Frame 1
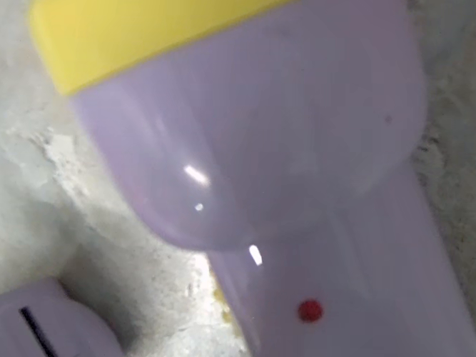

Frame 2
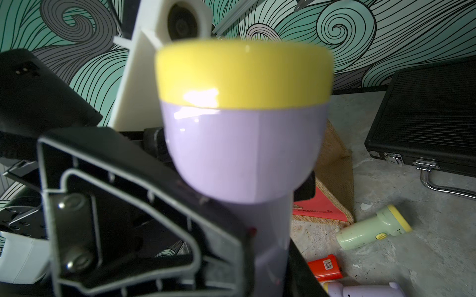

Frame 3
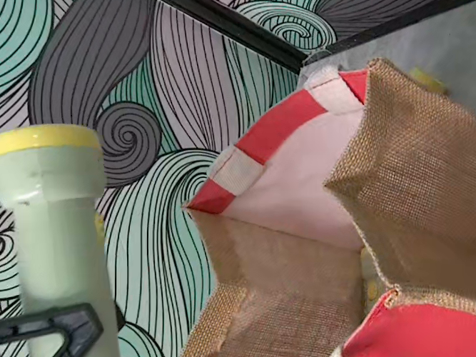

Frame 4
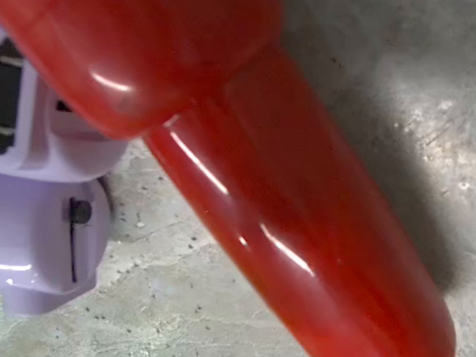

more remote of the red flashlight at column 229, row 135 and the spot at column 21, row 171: the spot at column 21, row 171
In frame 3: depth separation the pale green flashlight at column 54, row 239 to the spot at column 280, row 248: 235 millimeters
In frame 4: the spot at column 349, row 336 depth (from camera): 104 millimeters
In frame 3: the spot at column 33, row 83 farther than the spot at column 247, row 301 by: 287 millimeters
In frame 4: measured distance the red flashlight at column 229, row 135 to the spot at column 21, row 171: 51 millimeters
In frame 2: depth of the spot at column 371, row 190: 378 millimeters
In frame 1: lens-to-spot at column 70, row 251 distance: 131 millimeters
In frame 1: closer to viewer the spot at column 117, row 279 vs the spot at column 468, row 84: the spot at column 468, row 84
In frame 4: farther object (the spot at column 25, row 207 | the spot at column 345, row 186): the spot at column 25, row 207
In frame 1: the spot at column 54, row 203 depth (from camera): 127 millimeters
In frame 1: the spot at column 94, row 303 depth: 134 millimeters
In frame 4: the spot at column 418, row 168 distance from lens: 120 millimeters
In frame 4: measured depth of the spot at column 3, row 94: 114 millimeters
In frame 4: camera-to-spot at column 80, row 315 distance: 203 millimeters
